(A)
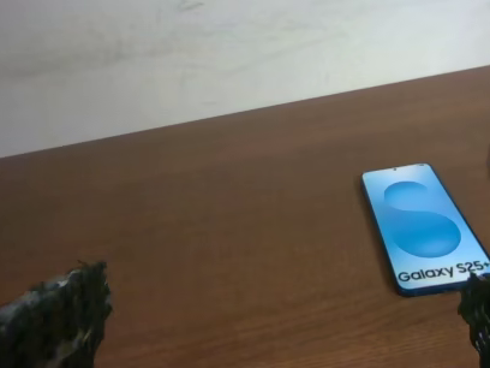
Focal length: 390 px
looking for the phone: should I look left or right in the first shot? right
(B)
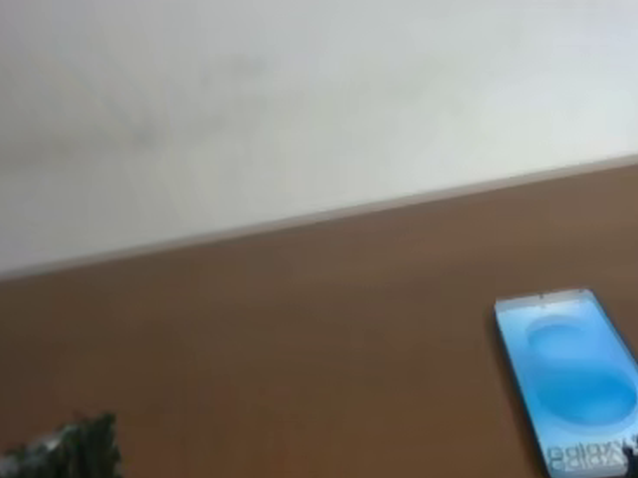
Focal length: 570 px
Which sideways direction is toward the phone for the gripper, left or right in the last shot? right
